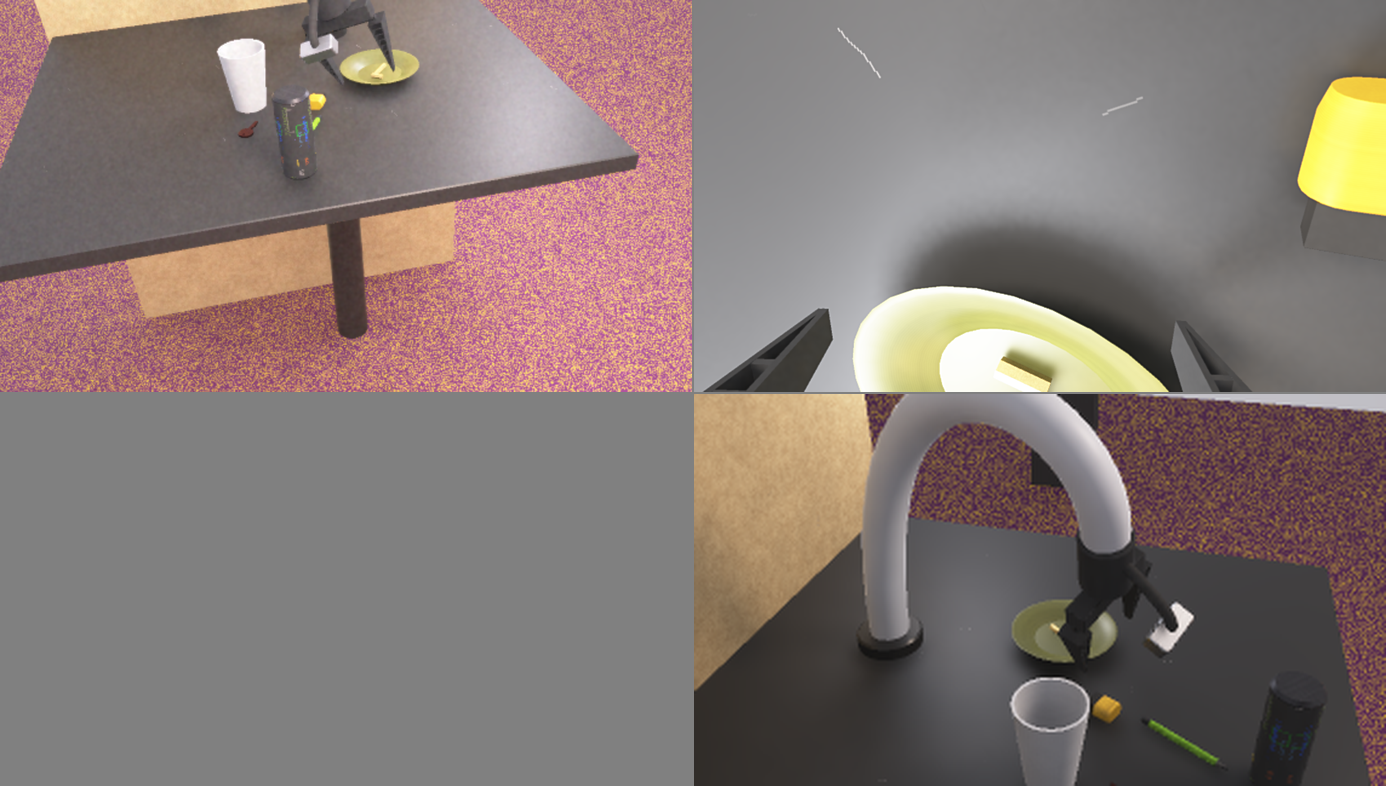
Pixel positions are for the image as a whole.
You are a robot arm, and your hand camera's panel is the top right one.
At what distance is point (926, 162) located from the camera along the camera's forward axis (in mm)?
160

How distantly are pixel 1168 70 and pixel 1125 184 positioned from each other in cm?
3.5

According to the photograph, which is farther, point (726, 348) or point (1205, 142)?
point (726, 348)

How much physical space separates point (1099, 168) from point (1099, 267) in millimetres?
36

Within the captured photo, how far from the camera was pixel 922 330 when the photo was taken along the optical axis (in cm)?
18.8

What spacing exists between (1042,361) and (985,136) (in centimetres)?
9.0

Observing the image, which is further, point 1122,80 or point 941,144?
point 941,144

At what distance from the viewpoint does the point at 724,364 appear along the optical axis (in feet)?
0.967

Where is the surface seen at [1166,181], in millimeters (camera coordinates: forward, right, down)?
(133, 35, -4)

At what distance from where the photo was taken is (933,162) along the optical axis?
15.9 centimetres

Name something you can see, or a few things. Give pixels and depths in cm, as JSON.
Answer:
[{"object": "plug", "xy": [1347, 170], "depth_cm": 9.7}]

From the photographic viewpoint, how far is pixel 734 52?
0.543 feet

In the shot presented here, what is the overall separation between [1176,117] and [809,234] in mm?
156

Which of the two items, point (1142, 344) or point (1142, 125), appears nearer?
point (1142, 125)

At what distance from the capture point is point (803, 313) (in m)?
0.234

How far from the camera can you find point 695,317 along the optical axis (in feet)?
0.908

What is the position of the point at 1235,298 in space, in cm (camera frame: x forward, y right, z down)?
(14.4, 5.8, 3.0)

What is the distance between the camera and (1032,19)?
0.406 ft
